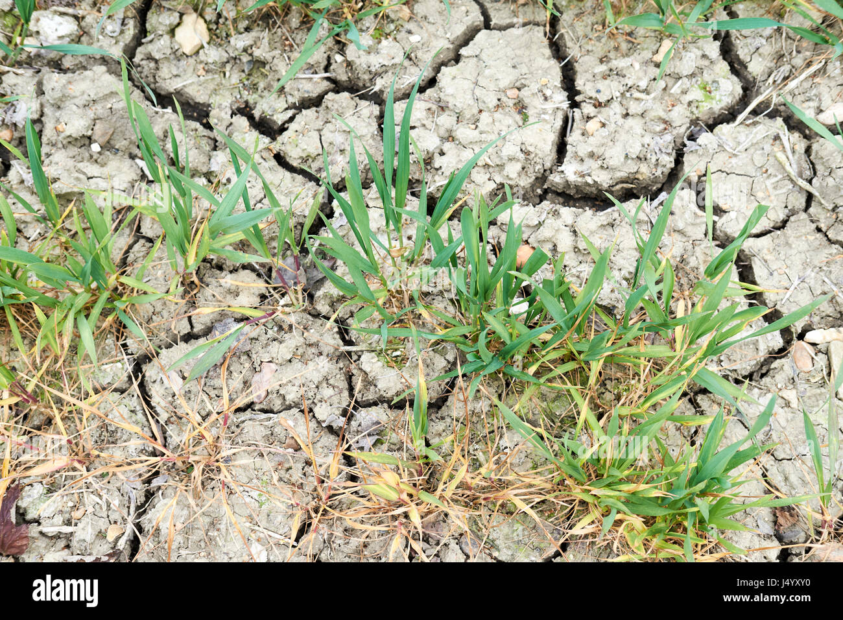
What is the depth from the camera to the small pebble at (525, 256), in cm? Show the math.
Opposite edges: (533, 246), (517, 268)
Real size across the line of sight ≈ 2.3 cm
Size in pixels = sqrt((533 - 517)^2 + (268 - 246)^2) = 27 px
Focal length ≈ 890 px
Distance from the camera = focal length * real size / size in pixels = 890 * 2.3 / 27 = 75.8 cm
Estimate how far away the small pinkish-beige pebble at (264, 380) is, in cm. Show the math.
Opposite edges: (270, 362), (254, 402)
Real size across the line of sight ≈ 3.6 cm
Size in pixels = sqrt((270 - 254)^2 + (402 - 362)^2) = 43 px
Distance from the camera = focal length * real size / size in pixels = 890 * 3.6 / 43 = 74.5 cm
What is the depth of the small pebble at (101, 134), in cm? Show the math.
Opposite edges: (103, 119), (103, 146)
Real size across the line of sight ≈ 2.4 cm
Size in pixels = 146 - 119 = 27 px
Distance from the camera = focal length * real size / size in pixels = 890 * 2.4 / 27 = 79.1 cm
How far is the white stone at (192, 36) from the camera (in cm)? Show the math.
Opposite edges: (183, 15), (201, 46)
Real size across the line of sight ≈ 3.2 cm
Size in pixels = sqrt((201 - 183)^2 + (46 - 15)^2) = 36 px
Distance from the camera = focal length * real size / size in pixels = 890 * 3.2 / 36 = 79.1 cm
